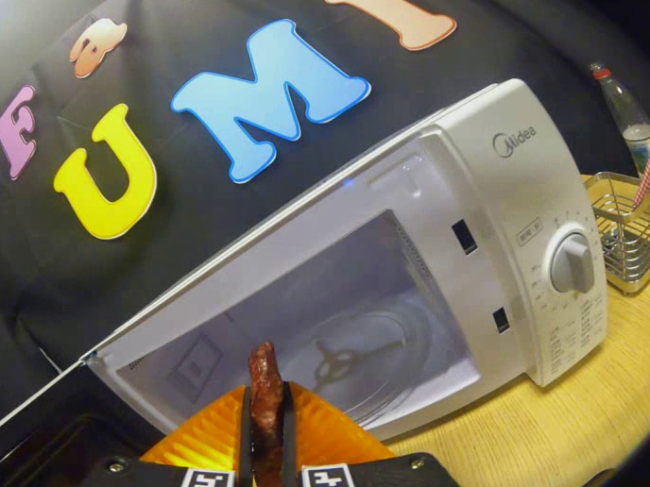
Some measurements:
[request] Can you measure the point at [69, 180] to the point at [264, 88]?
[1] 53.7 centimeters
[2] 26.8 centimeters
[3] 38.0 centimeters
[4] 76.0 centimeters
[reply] [1] 53.7 centimeters
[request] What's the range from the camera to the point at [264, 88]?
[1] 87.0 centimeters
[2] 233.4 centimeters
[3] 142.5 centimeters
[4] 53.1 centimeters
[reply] [4] 53.1 centimeters
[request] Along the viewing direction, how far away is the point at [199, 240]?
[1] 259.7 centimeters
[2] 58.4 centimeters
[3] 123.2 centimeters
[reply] [2] 58.4 centimeters
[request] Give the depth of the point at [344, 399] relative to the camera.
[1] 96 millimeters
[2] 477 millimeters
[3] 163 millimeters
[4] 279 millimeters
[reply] [4] 279 millimeters
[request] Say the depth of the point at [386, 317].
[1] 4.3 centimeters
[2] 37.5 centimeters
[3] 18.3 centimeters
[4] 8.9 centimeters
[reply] [2] 37.5 centimeters
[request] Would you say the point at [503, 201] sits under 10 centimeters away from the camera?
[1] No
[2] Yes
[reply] [1] No
